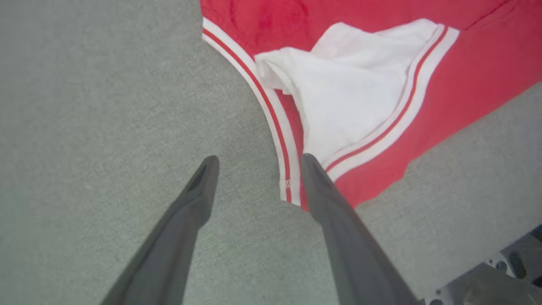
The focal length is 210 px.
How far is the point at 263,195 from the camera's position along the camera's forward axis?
17.4 centimetres

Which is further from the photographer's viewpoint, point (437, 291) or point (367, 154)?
point (437, 291)

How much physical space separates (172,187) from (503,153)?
0.963 ft

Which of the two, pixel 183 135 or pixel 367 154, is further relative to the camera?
pixel 183 135

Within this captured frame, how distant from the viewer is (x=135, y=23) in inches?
7.59

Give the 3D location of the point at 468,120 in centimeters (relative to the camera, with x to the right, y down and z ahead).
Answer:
(16.4, -2.0, 16.7)

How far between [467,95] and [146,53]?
0.917 ft

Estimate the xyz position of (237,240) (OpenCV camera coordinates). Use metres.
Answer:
(-0.028, 0.080, 0.174)

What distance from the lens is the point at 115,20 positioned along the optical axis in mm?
195

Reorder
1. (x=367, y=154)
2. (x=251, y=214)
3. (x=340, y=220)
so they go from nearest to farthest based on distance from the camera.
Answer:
1. (x=340, y=220)
2. (x=367, y=154)
3. (x=251, y=214)

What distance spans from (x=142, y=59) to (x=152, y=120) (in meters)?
0.058

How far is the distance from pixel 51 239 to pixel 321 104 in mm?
276

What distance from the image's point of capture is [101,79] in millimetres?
189

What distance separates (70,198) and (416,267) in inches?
12.56

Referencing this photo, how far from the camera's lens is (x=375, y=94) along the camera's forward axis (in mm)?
155

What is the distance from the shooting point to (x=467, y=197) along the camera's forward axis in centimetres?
17.7

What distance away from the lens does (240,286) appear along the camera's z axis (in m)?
0.175

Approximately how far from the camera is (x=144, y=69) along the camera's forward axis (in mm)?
187

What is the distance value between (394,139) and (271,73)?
10.5 cm

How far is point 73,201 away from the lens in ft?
0.601

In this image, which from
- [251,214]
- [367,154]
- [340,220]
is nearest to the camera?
[340,220]

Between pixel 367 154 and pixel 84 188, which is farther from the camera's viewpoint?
pixel 84 188

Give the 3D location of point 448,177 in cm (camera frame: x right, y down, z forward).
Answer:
(15.3, 2.9, 17.6)
